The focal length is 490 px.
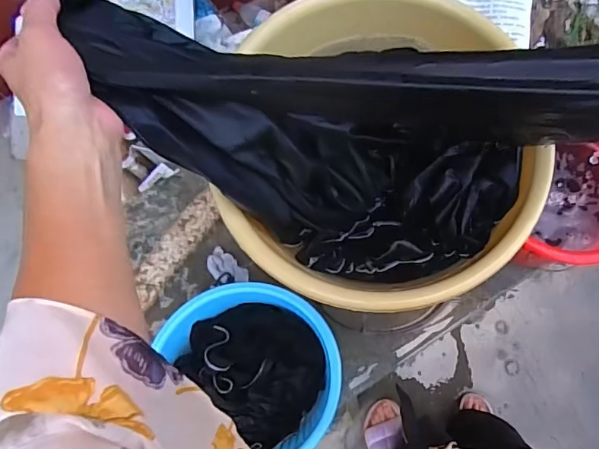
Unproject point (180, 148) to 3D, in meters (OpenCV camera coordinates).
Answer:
(-0.098, -0.065, 0.457)

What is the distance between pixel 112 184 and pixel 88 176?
0.019 metres

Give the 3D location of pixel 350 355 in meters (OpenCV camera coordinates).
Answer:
(0.115, 0.286, 1.039)

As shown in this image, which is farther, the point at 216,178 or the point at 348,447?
the point at 348,447

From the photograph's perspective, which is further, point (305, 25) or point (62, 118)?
point (305, 25)

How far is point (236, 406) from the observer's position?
0.908m

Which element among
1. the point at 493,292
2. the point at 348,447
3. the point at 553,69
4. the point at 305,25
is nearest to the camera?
the point at 553,69

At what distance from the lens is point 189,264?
1.139 metres

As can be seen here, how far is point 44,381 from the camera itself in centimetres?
33.6

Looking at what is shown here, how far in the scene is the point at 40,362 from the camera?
0.345 m

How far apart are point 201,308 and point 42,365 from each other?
2.148 ft

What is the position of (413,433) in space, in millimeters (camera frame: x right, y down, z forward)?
(316, 580, 1282)

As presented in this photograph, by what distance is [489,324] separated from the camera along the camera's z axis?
143.0cm

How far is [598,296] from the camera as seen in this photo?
144.1 centimetres

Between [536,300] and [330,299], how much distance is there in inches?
46.09

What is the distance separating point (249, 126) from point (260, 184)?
64 millimetres

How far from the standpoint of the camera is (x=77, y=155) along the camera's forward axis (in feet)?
1.297

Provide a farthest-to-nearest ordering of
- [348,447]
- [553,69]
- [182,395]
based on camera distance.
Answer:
[348,447], [182,395], [553,69]

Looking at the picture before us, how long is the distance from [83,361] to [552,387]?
60.56 inches

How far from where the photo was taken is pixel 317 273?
549 mm

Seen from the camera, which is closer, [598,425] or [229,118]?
[229,118]

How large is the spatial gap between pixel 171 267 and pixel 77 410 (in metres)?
0.823

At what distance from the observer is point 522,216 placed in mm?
499
